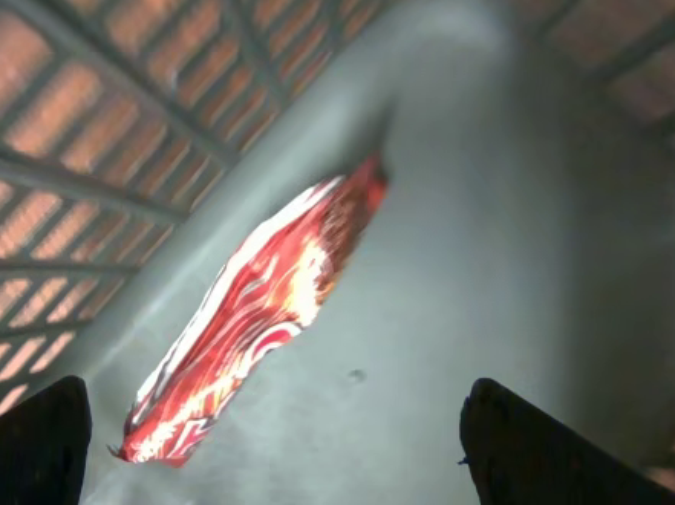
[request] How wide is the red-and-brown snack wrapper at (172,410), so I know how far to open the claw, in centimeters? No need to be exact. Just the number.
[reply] 5
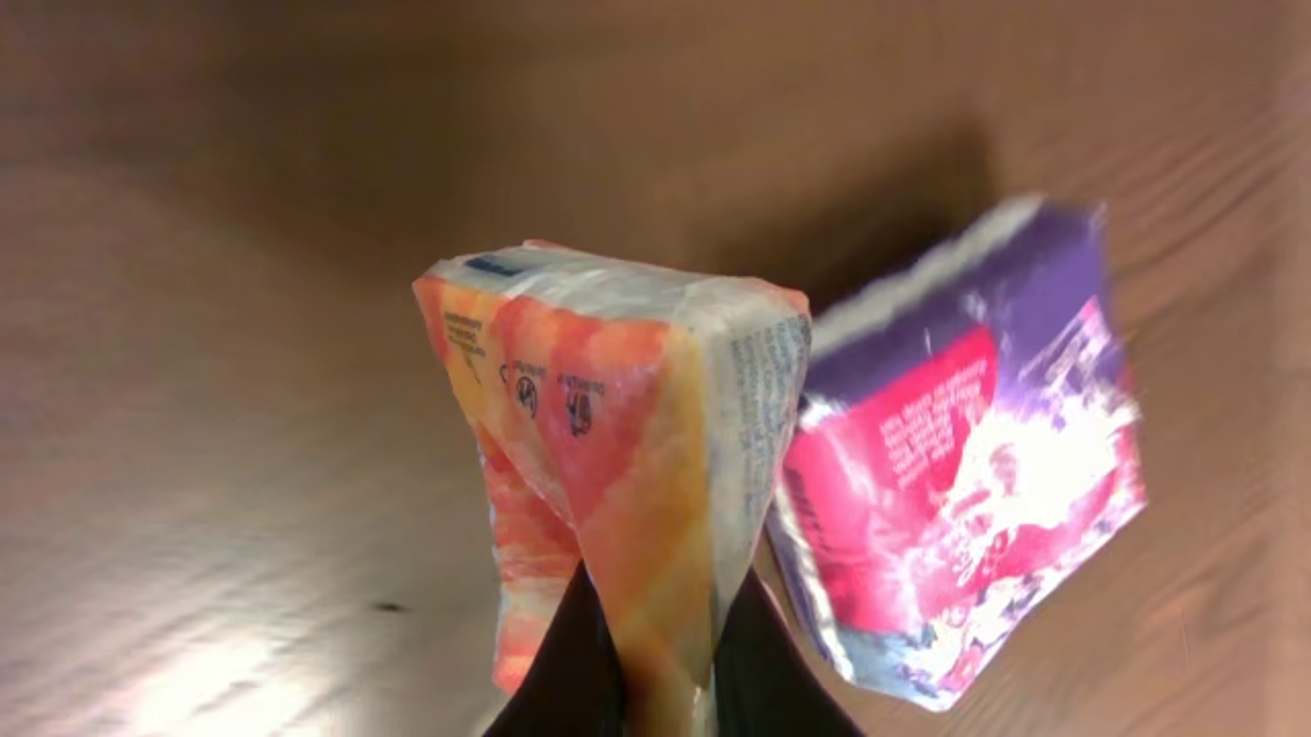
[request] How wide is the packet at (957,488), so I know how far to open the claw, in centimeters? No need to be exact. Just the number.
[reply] 14
